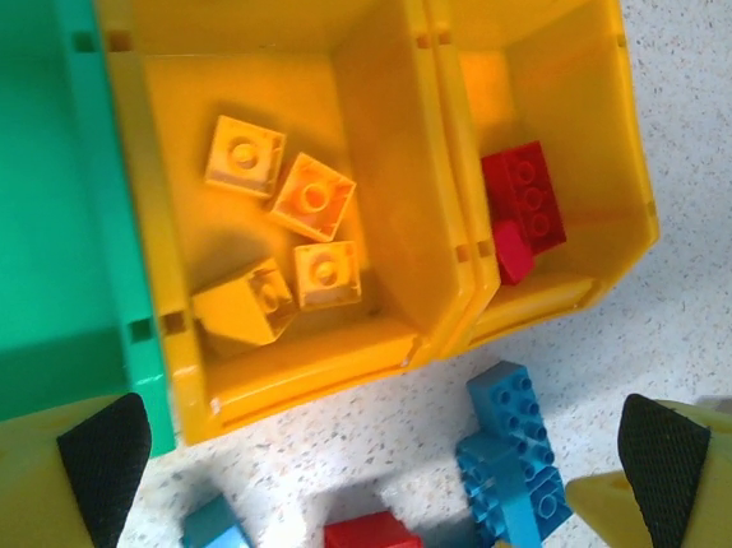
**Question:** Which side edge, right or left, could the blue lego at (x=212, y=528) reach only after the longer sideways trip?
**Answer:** Right

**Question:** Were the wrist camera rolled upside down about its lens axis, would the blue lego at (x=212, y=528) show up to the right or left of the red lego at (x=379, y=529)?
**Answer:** Right

